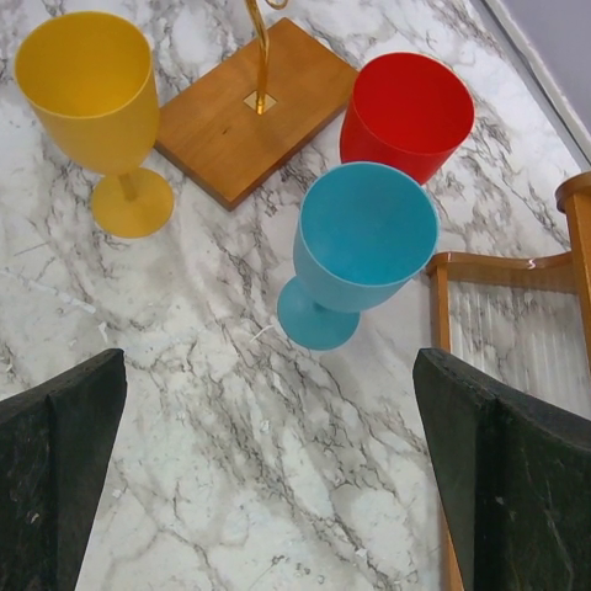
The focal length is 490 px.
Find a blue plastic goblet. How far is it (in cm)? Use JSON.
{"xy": [368, 221], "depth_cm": 33.1}
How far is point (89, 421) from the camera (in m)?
0.119
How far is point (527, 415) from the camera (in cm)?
9.0
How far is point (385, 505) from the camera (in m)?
0.389
